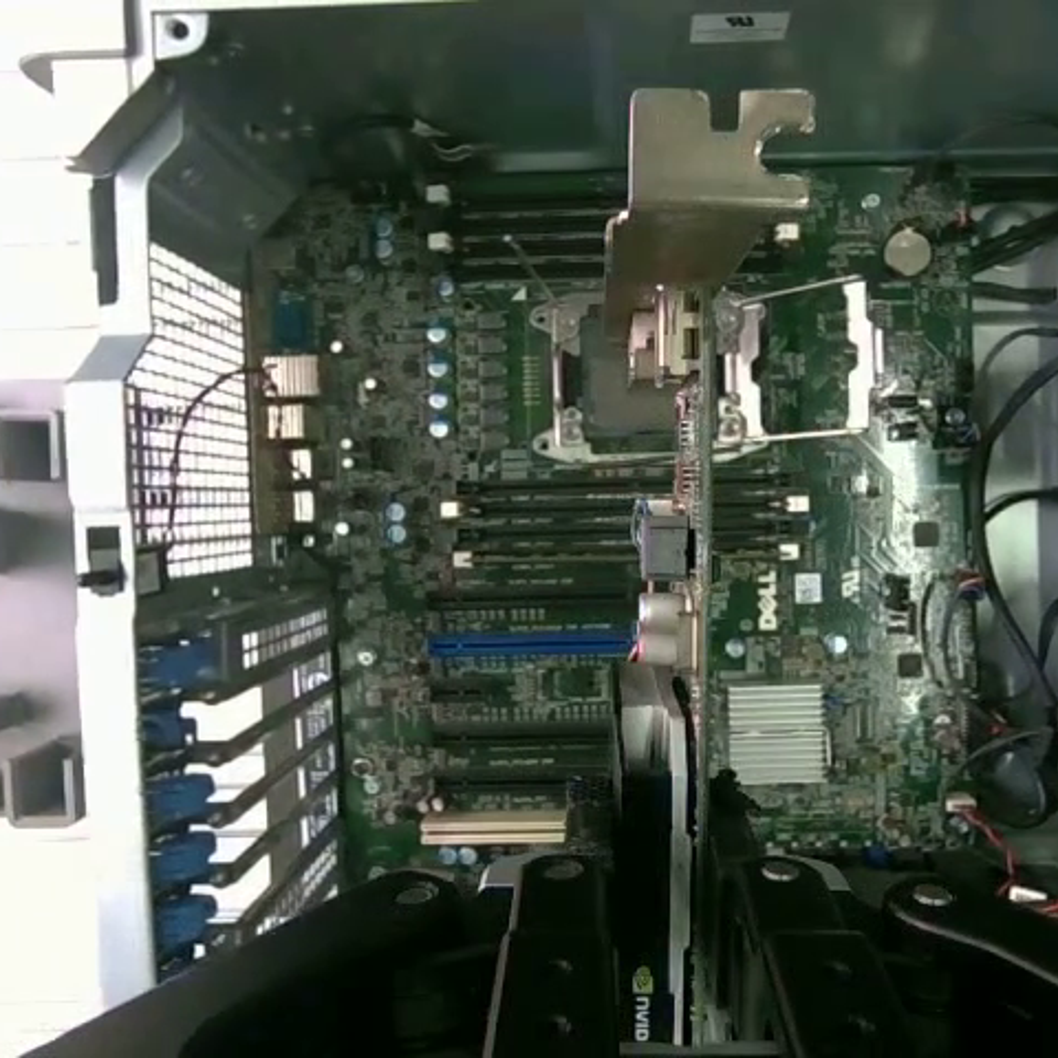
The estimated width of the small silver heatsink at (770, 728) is 4 centimetres.
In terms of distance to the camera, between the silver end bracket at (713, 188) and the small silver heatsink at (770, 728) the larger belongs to the small silver heatsink.
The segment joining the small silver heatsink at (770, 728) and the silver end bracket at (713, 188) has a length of 30 centimetres.
